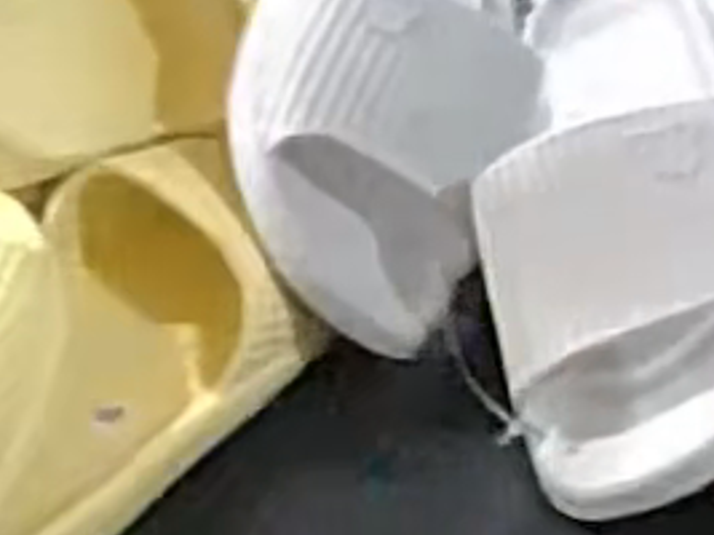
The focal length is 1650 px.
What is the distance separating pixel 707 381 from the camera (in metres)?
0.562

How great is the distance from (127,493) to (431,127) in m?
0.176

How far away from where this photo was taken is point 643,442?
1.848ft

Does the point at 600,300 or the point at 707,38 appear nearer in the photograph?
the point at 600,300

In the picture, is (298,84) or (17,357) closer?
(17,357)

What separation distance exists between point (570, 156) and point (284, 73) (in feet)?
0.381

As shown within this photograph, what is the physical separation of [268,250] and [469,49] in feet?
0.402

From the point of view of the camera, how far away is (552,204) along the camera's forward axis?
580 mm

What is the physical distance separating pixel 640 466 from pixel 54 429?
0.648ft

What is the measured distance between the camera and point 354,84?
24.49 inches

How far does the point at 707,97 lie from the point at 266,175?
169 millimetres

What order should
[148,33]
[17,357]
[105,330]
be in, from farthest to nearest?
[148,33] → [105,330] → [17,357]

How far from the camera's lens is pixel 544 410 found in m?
0.596

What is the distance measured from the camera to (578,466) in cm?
56.9

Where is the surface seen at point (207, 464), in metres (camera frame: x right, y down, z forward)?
(-0.052, 0.068, 0.583)

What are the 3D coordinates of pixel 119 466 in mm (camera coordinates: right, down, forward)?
(-80, 67, 571)

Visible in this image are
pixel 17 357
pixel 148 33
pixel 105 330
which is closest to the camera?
pixel 17 357

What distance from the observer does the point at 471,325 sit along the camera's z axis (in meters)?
0.640

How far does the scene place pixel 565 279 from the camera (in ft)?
1.887

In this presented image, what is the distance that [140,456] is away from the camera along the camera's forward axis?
0.577 m

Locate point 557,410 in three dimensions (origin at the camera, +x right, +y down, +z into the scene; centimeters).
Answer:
(7.2, 5.2, 59.5)

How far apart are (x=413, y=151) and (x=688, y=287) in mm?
118

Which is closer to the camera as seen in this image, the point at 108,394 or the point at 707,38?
the point at 108,394
